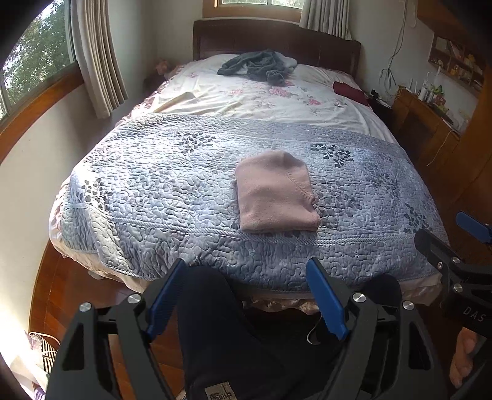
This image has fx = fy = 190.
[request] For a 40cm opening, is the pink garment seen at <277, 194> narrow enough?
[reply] yes
